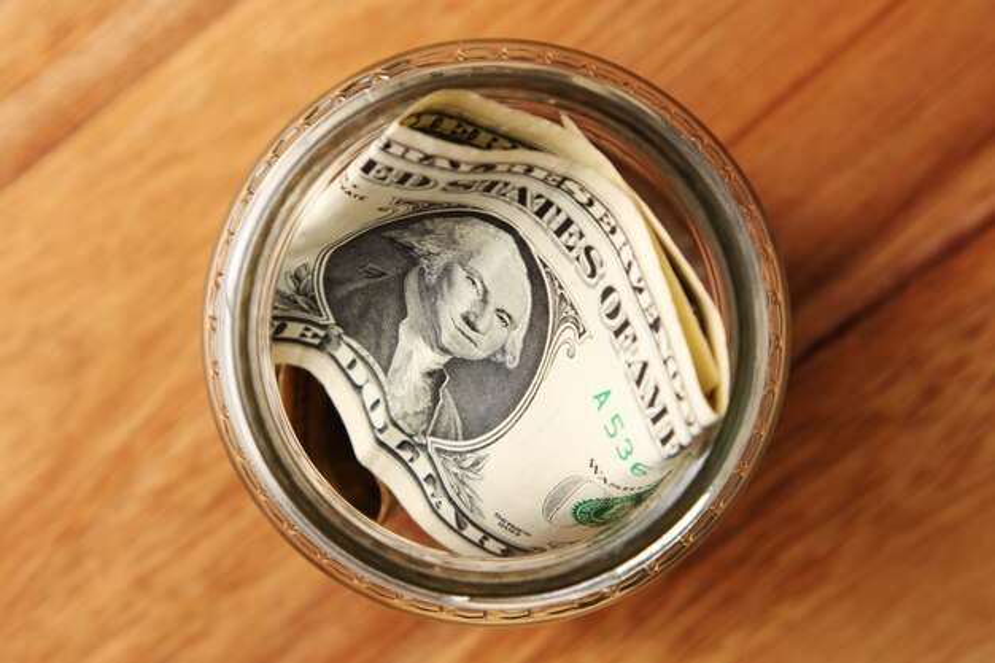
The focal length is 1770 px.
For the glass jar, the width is 9 cm.
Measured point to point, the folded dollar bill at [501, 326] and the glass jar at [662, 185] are 3 cm apart.
